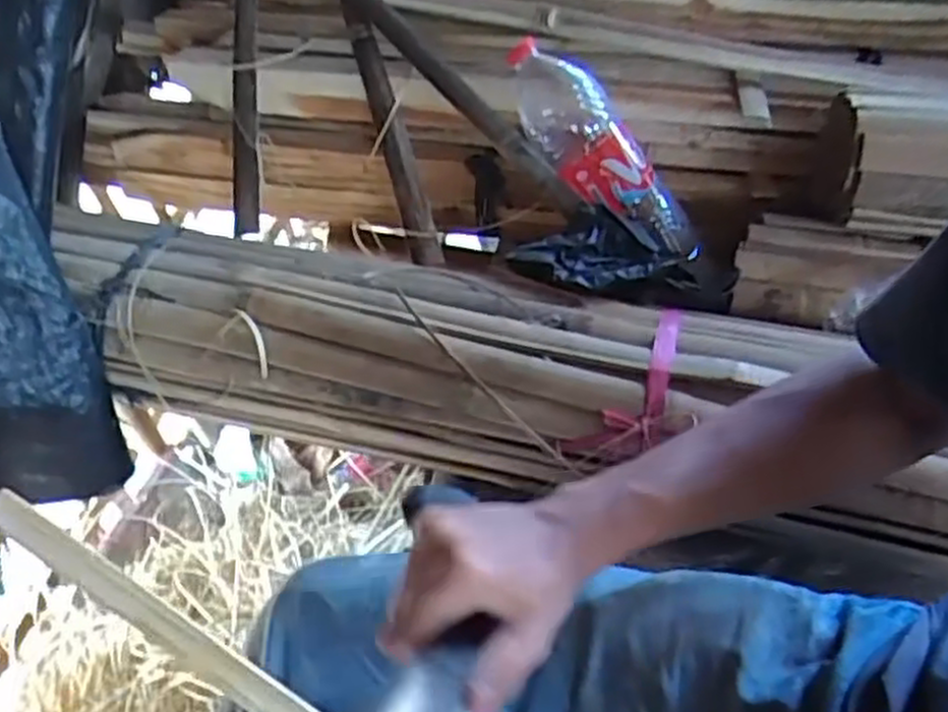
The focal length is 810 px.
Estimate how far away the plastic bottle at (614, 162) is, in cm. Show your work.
Edge pixels: (521, 40), (658, 252)
Real size ≈ 26.6 cm
Size in the image = √((658 − 521)² + (252 − 40)²) = 252 px
Distance = focal length × real size / size in the image = 810 × 26.6 / 252 = 85.5 cm
